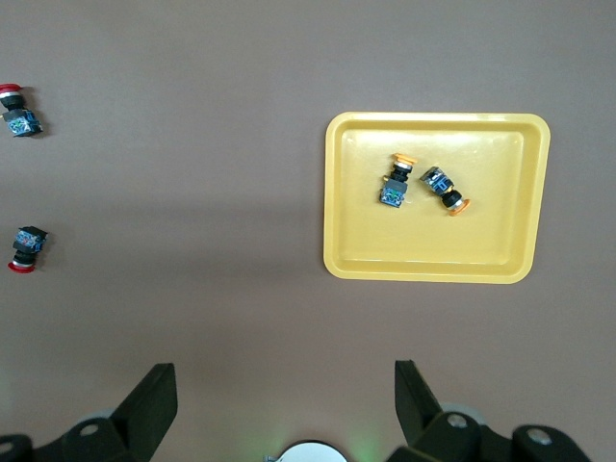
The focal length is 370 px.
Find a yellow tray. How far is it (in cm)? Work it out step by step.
Position in the image: (493, 154)
Edges: (325, 194), (540, 199)
Size in the image = √((540 − 325)² + (199 − 194)²) = 215 px
Physical size ≈ 33.1 cm
Distance from the camera = focal length × physical size ÷ size in the image = 370 × 33.1 ÷ 215 = 57.0 cm
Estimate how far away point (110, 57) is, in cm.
59.0
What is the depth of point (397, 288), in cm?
63.7
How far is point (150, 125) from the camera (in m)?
0.609
